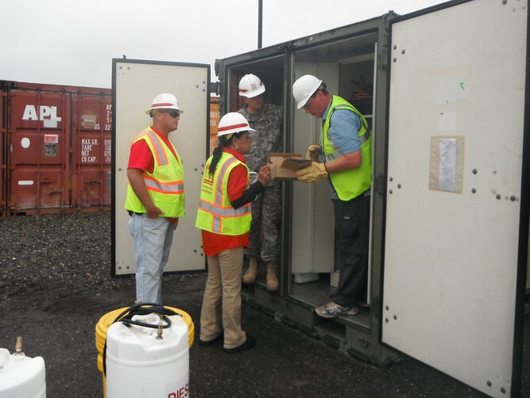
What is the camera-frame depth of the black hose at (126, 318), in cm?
187.9
